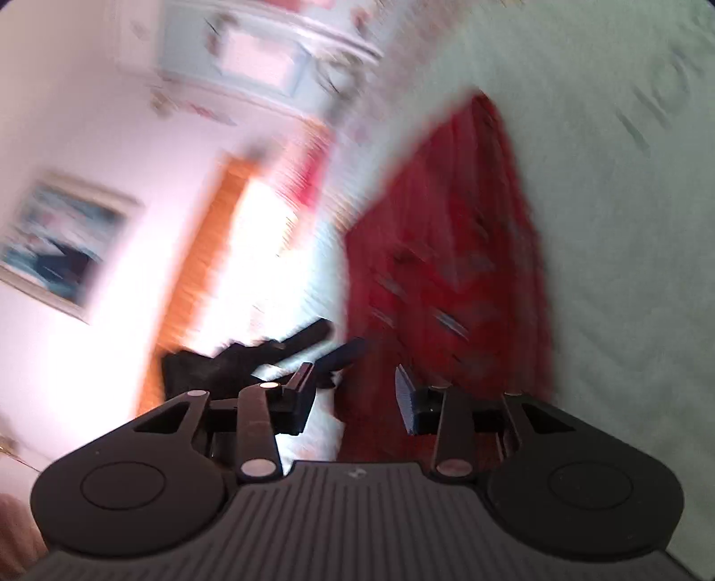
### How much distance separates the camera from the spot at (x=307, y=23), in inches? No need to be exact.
59 inches

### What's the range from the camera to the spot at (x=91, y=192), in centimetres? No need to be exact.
135 centimetres

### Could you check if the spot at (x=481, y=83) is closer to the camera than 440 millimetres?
yes

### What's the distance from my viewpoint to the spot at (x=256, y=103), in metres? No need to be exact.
2.07 metres

